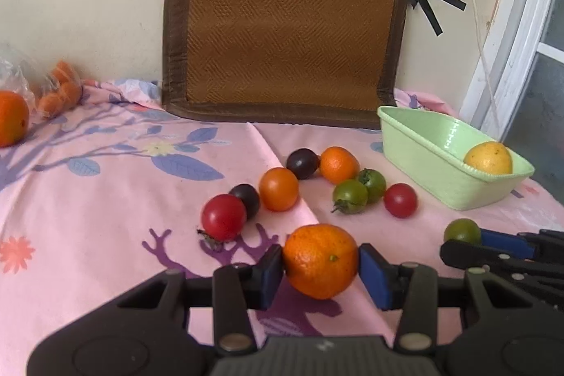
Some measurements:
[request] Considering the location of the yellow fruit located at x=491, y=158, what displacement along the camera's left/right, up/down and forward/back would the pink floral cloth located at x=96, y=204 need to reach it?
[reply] 350 mm to the right / 42 mm up / 130 mm forward
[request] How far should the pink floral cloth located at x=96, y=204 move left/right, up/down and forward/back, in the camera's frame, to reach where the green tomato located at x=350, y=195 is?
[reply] 184 mm to the right / 6 mm up / 60 mm forward
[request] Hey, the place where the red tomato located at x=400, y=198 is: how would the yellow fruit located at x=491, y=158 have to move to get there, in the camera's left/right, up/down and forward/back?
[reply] 123 mm to the left / 40 mm down / 58 mm back
